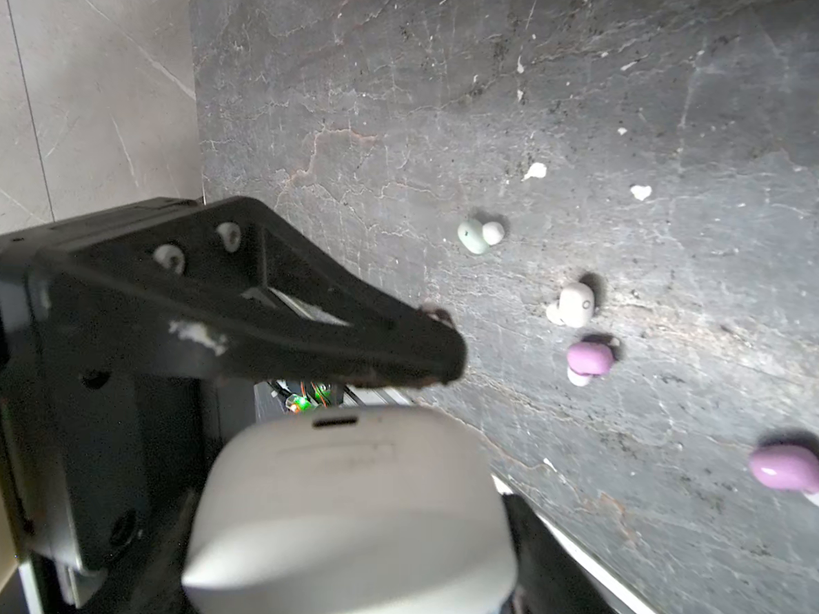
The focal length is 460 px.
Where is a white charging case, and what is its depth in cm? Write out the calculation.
Position in the image: (351, 537)
Edges: (192, 531), (506, 523)
Apparent size = sqrt((506 - 192)^2 + (531 - 523)^2) = 314 px
Real size ≈ 5.3 cm
Distance = focal length * real size / apparent size = 460 * 5.3 / 314 = 7.8 cm
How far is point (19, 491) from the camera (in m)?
0.11
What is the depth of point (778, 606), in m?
0.20
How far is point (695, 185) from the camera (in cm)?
19.3
